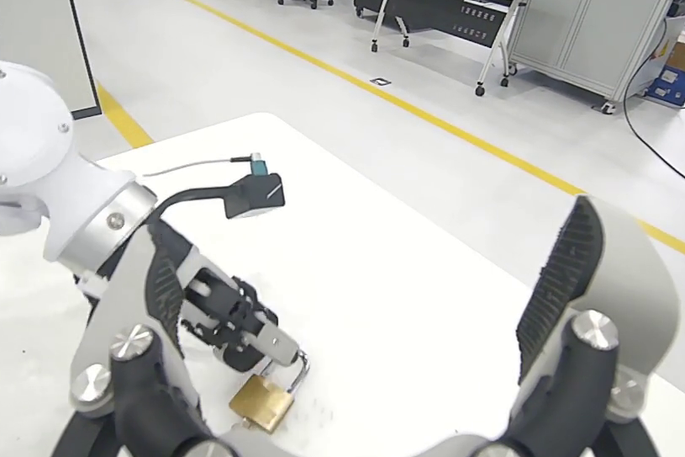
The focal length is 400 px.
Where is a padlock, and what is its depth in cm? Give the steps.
Position in the image: (260, 401)
Endpoints: (256, 374), (293, 400)
Span in pixels = √((293 - 256)² + (400 - 374)²) = 45 px
True span ≈ 4.1 cm
Distance from the camera = focal length × true span / span in pixels = 400 × 4.1 / 45 = 36.4 cm
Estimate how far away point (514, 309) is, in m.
0.451
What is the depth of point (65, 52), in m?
1.861
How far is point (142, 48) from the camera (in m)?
2.959
